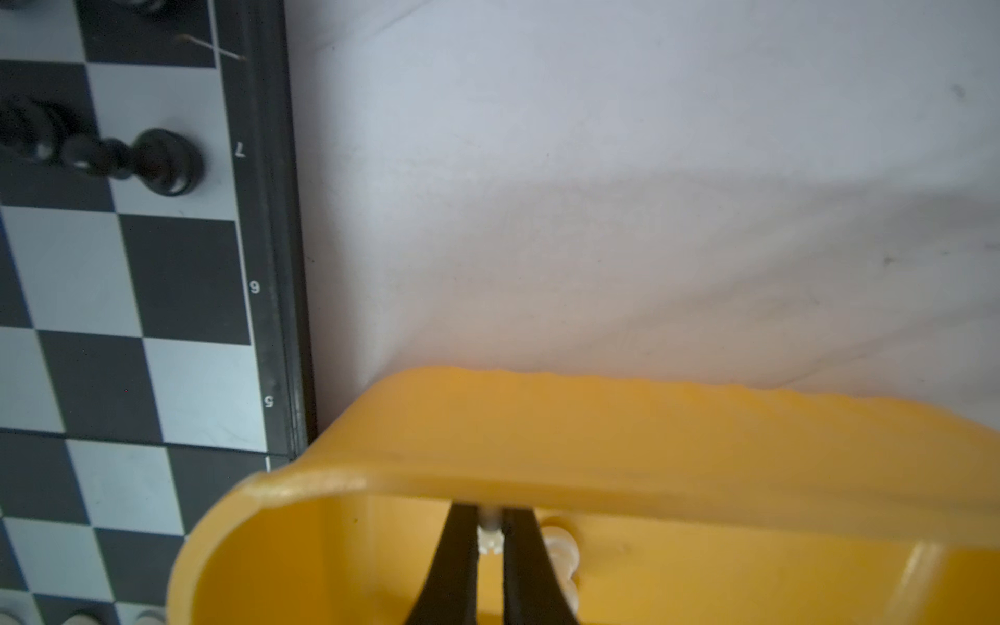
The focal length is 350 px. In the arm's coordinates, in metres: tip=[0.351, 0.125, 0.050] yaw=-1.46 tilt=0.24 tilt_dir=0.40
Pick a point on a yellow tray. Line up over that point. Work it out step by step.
Yellow tray: pixel (741, 504)
Spot straight below the gripper: (489, 417)
Error right in the picture ≈ 0.045 m
Error up in the picture ≈ 0.026 m, ignoring height (the point only appears below the landing spot because of the viewpoint)
Picture right, in the arm's axes = (cos(yaw), sin(yaw)) = (cos(-1.46), sin(-1.46)) = (0.111, -0.994)
Picture up, in the arm's axes = (-sin(yaw), cos(yaw)) = (0.994, 0.111)
Move = error right × picture right + error up × picture up = 0.045 × (0.111, -0.994) + 0.026 × (0.994, 0.111) = (0.031, -0.042) m
Target = tip + move = (0.351, 0.125) + (0.031, -0.042) = (0.382, 0.083) m
Length of the move = √(0.031² + (-0.042)²) = 0.052 m
Lined up already (within 0.02 m)? 0.052 ≥ 0.02, so no
